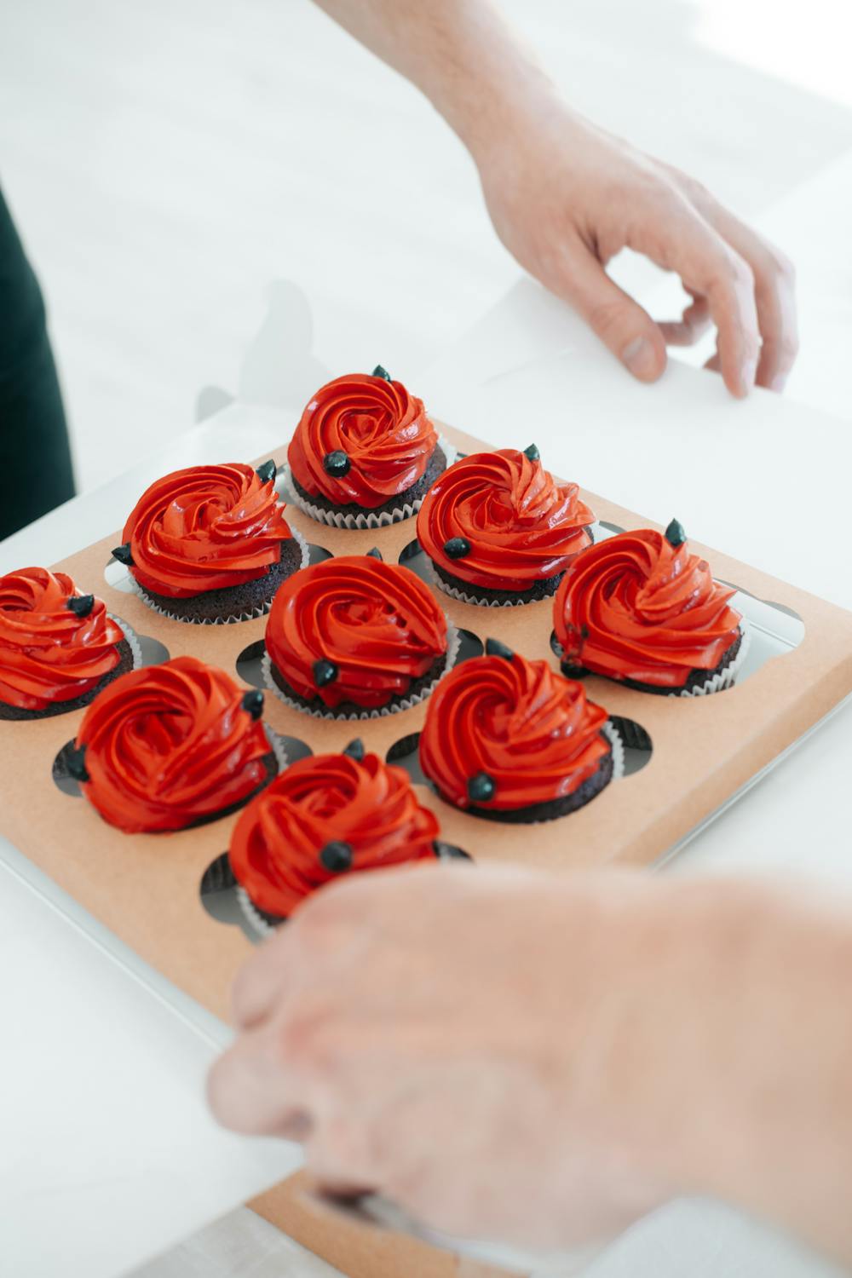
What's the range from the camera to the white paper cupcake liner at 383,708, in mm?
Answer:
718 millimetres.
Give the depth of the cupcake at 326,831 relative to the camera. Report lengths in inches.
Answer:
24.6 inches.
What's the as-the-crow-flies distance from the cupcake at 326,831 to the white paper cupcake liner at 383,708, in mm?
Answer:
100 millimetres.
